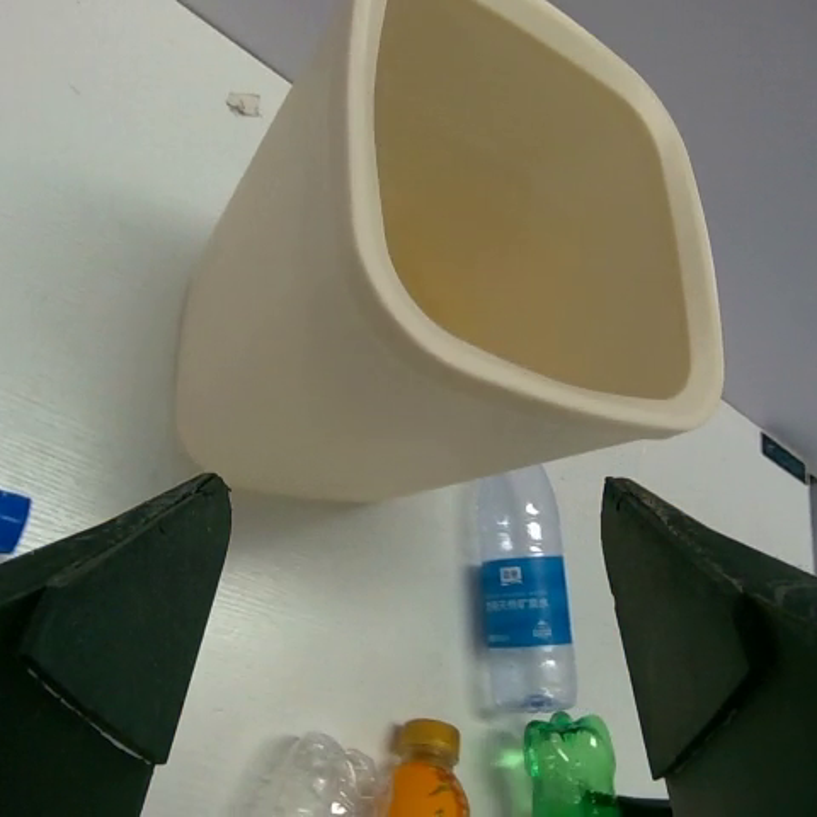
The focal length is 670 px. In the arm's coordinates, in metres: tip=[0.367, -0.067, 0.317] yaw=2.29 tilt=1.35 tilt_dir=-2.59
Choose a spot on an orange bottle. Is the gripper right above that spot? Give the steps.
Orange bottle: at (424, 790)
Spot straight below the gripper: (111, 614)
Gap right in the image: about 0.181 m
Gap up in the image: about -0.092 m
Image right, in the arm's axes = (cos(yaw), sin(yaw)) = (cos(2.29), sin(2.29)) = (-0.659, 0.752)
Image up, in the arm's axes = (-sin(yaw), cos(yaw)) = (-0.752, -0.659)
Move = gap right * image right + gap up * image up = 0.181 * (-0.659, 0.752) + (-0.092) * (-0.752, -0.659) = (-0.050, 0.197) m
Goal = tip + move = (0.367, -0.067) + (-0.050, 0.197) = (0.317, 0.130) m
Length of the move = sqrt((-0.050)^2 + 0.197^2) = 0.203 m
Lined up (within 0.02 m)? 0.203 >= 0.02, so no
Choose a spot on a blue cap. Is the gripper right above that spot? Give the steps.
Blue cap: at (9, 511)
Spot straight below the gripper: (111, 614)
Gap right in the image: about -0.064 m
Gap up in the image: about 0.040 m
Image right, in the arm's axes = (cos(yaw), sin(yaw)) = (cos(2.29), sin(2.29)) = (-0.659, 0.752)
Image up, in the arm's axes = (-sin(yaw), cos(yaw)) = (-0.752, -0.659)
Move = gap right * image right + gap up * image up = -0.064 * (-0.659, 0.752) + 0.040 * (-0.752, -0.659) = (0.012, -0.074) m
Goal = tip + move = (0.367, -0.067) + (0.012, -0.074) = (0.379, -0.141) m
Length of the move = sqrt(0.012^2 + (-0.074)^2) = 0.075 m
Lined up (within 0.02 m)? 0.075 >= 0.02, so no
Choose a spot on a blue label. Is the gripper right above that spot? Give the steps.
Blue label: at (526, 611)
Spot straight below the gripper: (111, 614)
Gap right in the image: about 0.262 m
Gap up in the image: about 0.017 m
Image right, in the arm's axes = (cos(yaw), sin(yaw)) = (cos(2.29), sin(2.29)) = (-0.659, 0.752)
Image up, in the arm's axes = (-sin(yaw), cos(yaw)) = (-0.752, -0.659)
Move = gap right * image right + gap up * image up = 0.262 * (-0.659, 0.752) + 0.017 * (-0.752, -0.659) = (-0.185, 0.186) m
Goal = tip + move = (0.367, -0.067) + (-0.185, 0.186) = (0.182, 0.119) m
Length of the move = sqrt((-0.185)^2 + 0.186^2) = 0.262 m
Lined up (within 0.02 m)? 0.262 >= 0.02, so no
